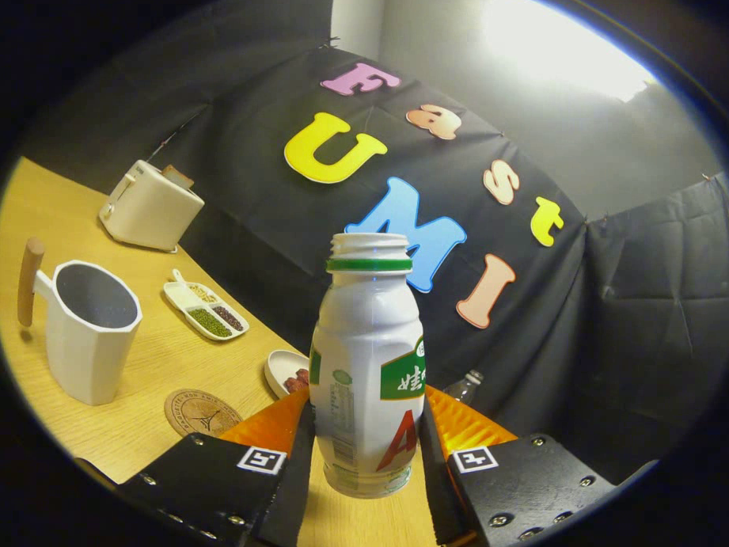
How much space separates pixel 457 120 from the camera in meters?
0.970

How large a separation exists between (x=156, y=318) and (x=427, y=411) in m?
0.415

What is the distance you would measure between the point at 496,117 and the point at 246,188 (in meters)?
1.278

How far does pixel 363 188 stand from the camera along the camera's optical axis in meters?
0.883

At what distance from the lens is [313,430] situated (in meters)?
0.104

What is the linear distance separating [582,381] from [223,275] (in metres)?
1.317

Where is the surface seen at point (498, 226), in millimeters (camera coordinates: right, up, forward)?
(531, 221, 927)

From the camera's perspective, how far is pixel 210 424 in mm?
197

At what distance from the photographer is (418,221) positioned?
88.9 centimetres

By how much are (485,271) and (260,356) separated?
82.0cm

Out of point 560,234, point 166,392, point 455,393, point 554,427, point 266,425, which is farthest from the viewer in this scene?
point 560,234

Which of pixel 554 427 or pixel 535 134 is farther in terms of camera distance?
pixel 535 134

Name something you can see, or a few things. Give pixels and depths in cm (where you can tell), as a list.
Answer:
- table [176, 363]: 25.9 cm
- round coaster [201, 412]: 20.7 cm
- white cup [89, 328]
- white bottle [368, 371]: 9.6 cm

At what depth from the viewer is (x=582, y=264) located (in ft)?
2.874

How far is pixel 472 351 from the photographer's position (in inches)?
34.21

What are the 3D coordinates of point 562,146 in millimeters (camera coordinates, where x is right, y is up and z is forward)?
(1169, 907, 1022)

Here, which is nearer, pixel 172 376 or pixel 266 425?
pixel 266 425

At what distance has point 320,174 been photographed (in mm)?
880
